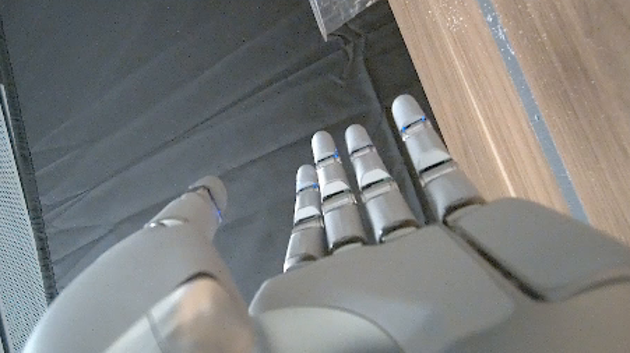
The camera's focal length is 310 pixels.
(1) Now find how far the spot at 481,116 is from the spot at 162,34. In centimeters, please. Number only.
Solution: 59.7
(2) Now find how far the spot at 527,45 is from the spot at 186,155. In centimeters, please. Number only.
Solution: 53.9
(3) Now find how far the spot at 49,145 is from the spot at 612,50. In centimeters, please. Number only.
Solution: 89.4
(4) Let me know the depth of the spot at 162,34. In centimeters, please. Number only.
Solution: 61.3
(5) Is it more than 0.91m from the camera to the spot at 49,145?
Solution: nope
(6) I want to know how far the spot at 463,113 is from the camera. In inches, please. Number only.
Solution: 15.3
